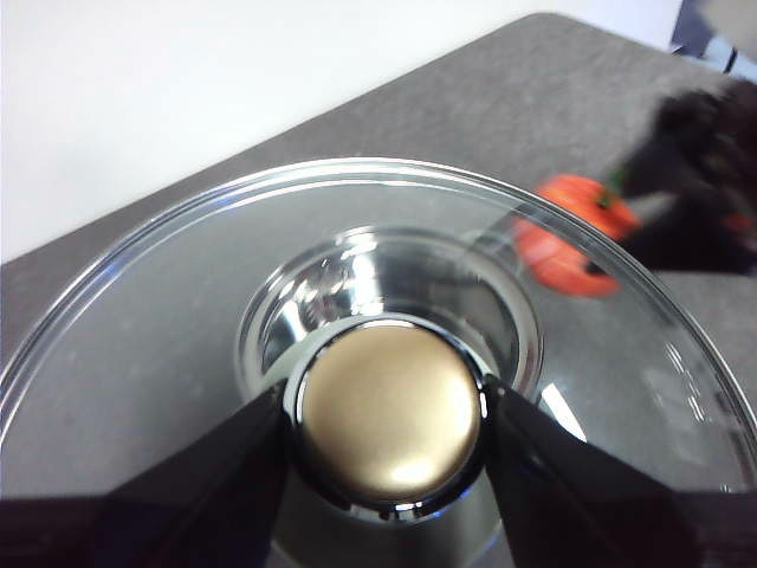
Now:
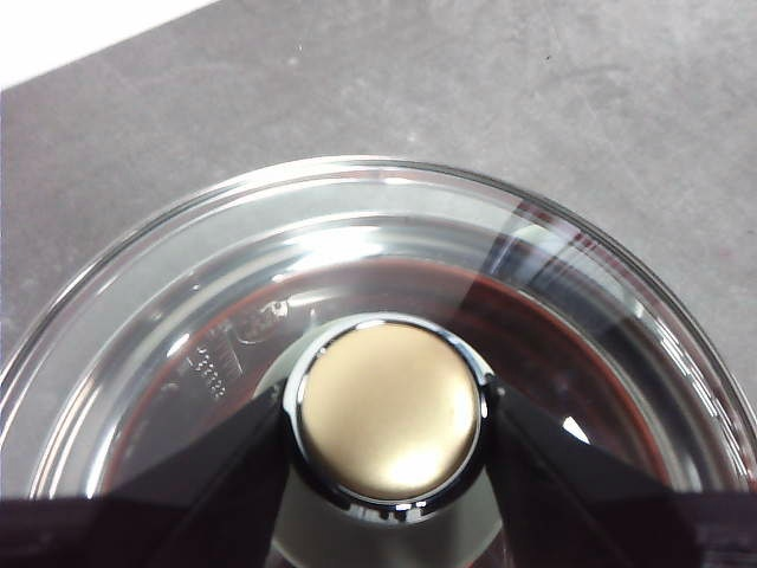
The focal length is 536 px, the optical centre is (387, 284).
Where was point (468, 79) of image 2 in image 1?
[473, 159]
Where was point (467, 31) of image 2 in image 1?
[475, 128]
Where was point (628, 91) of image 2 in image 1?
[584, 161]
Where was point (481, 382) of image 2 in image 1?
moved
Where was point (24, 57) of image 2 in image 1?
[196, 158]
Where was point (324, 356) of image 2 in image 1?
moved
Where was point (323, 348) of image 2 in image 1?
moved
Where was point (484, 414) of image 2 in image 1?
moved
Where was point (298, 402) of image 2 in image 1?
moved
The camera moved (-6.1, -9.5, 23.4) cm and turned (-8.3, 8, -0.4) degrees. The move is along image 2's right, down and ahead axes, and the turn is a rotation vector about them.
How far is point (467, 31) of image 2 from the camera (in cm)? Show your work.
In image 1: (475, 128)
Lens distortion: small
Without the rotation = (475, 128) rotated by (8.3, -8, 0.4) degrees = (403, 43)
Shift in x = 403 - 467 = -64 px
Pixels from centre = 403 - 387 = 16 px
Depth = (focal length * move right - pixels from centre * move ahead) / shift = (536 * (-6.1) - 16 * 23.4) / (-64) = (-3269.6 - 374.4) / (-64) = -3644 / (-64) = 56.9 cm
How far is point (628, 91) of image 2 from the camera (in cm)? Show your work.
In image 1: (584, 161)
Lens distortion: small
Without the rotation = (584, 161) rotated by (8.3, -8, 0.4) degrees = (510, 84)
Shift in x = 510 - 628 = -118 px
Pixels from centre = 510 - 387 = 123 px
Depth = (focal length * move right - pixels from centre * move ahead) / shift = (536 * (-6.1) - 123 * 23.4) / (-118) = (-3269.6 - 2878.2) / (-118) = -6147.8 / (-118) = 52.1 cm
